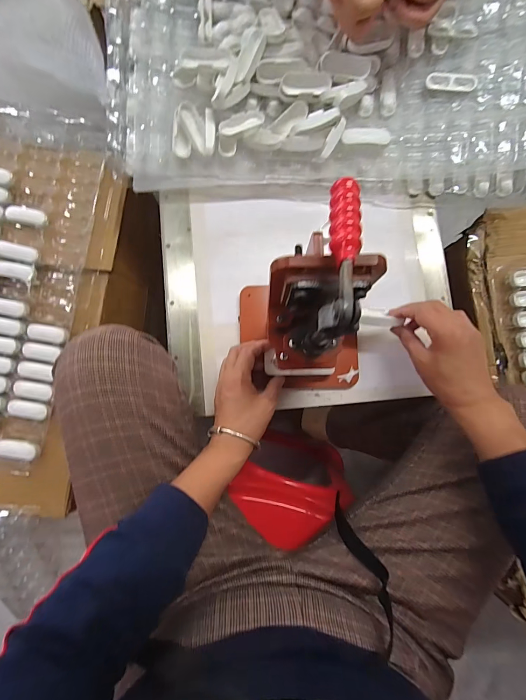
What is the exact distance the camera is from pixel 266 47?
435 millimetres

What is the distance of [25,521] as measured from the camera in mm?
511

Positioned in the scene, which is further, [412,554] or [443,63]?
[443,63]

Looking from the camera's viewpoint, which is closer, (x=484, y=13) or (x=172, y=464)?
(x=172, y=464)

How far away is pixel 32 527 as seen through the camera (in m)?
0.52

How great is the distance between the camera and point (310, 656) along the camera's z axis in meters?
0.29

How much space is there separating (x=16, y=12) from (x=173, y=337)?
20.88 inches

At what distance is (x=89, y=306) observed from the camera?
560mm

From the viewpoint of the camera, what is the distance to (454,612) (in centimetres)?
35.8

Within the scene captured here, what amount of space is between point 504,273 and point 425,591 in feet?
1.53

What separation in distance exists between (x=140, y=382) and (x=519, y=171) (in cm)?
57.9

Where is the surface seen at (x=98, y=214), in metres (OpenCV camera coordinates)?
(-0.272, -0.224, 0.561)

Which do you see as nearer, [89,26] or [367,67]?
[367,67]

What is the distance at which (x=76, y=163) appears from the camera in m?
0.58

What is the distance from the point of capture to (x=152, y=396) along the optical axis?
14.73 inches

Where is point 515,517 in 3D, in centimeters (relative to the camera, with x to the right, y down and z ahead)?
(22.9, 15.3, 31.0)

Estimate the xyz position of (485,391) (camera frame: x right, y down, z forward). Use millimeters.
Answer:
(226, 42, 347)

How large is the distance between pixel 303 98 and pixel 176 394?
41.9 cm

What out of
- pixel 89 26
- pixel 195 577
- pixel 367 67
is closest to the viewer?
pixel 195 577

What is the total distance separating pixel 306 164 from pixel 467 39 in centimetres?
26.6

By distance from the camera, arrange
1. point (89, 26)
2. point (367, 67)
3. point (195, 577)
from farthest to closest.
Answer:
point (89, 26) > point (367, 67) > point (195, 577)

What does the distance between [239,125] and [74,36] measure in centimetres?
33.4

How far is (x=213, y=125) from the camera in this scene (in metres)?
0.45
